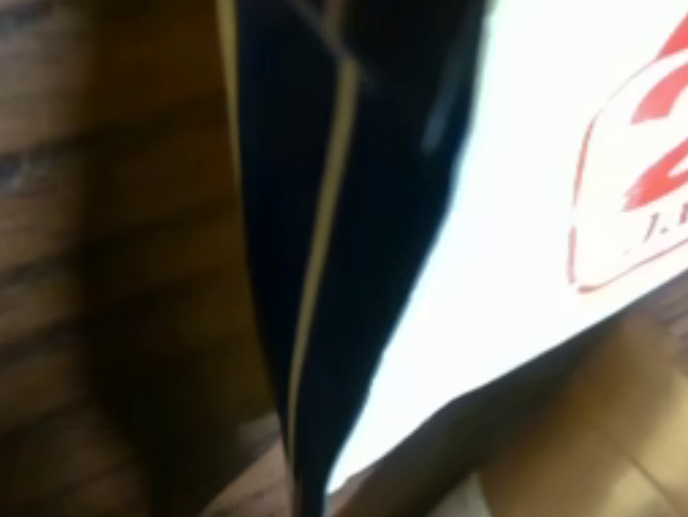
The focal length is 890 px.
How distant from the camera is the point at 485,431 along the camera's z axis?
113 millimetres

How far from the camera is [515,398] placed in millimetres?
112

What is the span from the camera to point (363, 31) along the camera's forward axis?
4.6 centimetres

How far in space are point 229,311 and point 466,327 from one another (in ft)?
0.061

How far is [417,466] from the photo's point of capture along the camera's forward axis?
0.109 meters

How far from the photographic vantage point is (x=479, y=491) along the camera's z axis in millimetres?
112

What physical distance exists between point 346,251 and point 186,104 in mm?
14

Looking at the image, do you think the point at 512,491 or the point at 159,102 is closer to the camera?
the point at 159,102

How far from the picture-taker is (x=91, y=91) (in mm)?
50

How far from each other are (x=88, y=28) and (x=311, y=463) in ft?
0.114

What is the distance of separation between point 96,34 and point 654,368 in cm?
7.8

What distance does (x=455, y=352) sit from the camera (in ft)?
0.207

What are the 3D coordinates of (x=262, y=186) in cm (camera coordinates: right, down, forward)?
(-0.5, -0.4, 5.6)

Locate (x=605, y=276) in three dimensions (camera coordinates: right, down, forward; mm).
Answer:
(19, 1, 66)

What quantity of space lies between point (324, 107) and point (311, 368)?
0.75 inches

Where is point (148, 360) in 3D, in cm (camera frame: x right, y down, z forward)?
(-1.5, 0.8, 6.5)

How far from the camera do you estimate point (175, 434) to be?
0.072m

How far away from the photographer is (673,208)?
0.063 m

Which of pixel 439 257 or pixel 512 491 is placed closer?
pixel 439 257
